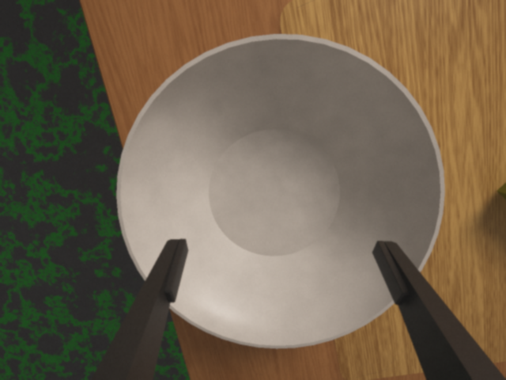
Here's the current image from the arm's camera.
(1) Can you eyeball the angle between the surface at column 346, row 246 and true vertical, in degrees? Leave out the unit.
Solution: 57
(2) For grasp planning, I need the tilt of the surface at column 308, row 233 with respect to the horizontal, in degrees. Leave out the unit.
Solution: 0
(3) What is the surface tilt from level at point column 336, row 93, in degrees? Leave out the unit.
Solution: 41
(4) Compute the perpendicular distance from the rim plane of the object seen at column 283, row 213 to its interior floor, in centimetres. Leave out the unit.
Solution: 4.3
